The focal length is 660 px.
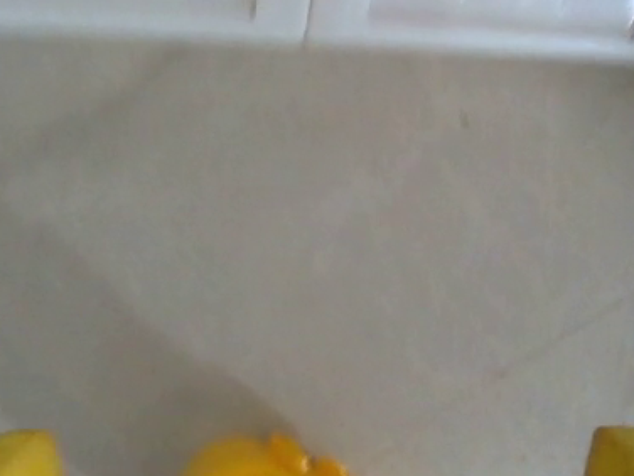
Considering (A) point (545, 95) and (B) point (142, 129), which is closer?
(B) point (142, 129)

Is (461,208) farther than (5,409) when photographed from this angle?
Yes

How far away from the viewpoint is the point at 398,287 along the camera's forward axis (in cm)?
22.0

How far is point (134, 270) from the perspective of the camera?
0.20 metres

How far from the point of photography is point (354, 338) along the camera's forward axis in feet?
0.71

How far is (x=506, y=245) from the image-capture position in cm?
22.9

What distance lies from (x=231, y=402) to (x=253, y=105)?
95 mm

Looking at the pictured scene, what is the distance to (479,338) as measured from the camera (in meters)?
0.23

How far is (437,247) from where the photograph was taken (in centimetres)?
22.4

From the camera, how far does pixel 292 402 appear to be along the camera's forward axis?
211 mm

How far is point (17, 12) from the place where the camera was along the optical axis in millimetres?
170

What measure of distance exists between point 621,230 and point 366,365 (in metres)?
0.11

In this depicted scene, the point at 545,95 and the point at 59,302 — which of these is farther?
the point at 545,95

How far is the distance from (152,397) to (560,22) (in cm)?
16.9

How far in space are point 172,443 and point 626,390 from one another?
0.16 meters

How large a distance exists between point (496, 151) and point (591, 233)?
0.150 ft

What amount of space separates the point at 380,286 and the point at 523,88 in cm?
8.9

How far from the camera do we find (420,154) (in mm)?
225

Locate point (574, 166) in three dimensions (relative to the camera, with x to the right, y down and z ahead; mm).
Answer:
(92, -26, 237)

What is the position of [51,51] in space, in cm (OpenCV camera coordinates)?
(-8.3, -5.8, 20.3)

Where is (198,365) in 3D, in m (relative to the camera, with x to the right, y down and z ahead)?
(-0.037, 0.039, 0.206)
